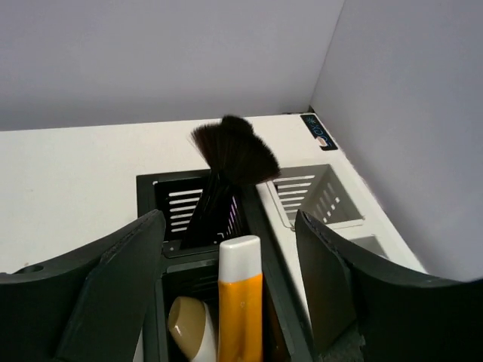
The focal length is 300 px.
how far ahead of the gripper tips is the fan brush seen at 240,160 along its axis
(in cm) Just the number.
9.2
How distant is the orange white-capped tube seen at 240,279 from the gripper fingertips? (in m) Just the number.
0.080
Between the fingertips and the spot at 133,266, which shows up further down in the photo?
the spot at 133,266
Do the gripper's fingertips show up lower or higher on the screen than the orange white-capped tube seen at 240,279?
higher
